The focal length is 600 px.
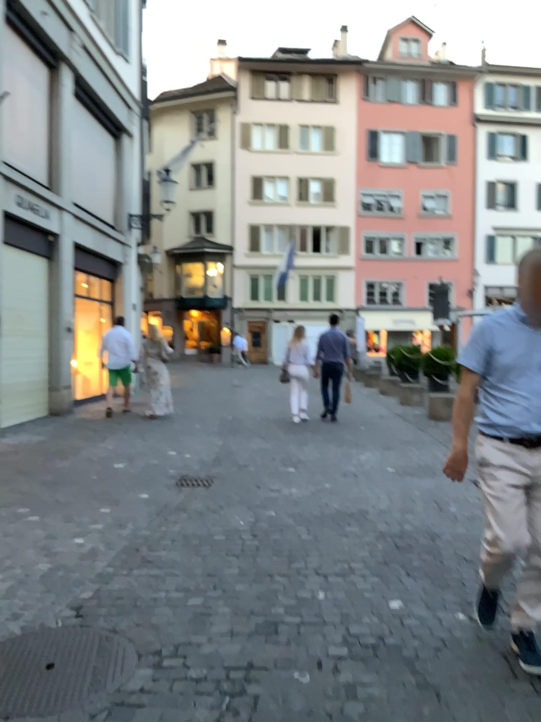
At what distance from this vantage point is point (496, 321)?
8.61 feet

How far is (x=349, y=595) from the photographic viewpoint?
122 inches

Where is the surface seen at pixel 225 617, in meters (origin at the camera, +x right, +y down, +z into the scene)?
(-0.21, 1.26, 2.87)

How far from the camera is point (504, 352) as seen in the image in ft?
8.30

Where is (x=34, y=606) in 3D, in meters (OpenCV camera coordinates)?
(-1.19, 1.28, 3.05)

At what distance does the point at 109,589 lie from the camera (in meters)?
3.24

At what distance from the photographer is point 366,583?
3.24 meters

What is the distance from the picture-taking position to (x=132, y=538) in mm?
4023

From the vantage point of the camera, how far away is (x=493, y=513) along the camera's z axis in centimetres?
252

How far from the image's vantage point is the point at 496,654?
2.52m

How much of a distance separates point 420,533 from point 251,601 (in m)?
1.54

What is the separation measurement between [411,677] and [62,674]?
1.40 meters

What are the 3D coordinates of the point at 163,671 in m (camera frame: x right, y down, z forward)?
(-0.43, 1.28, 2.43)

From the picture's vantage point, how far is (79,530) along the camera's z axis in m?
4.19

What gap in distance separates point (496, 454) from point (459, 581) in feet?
3.67
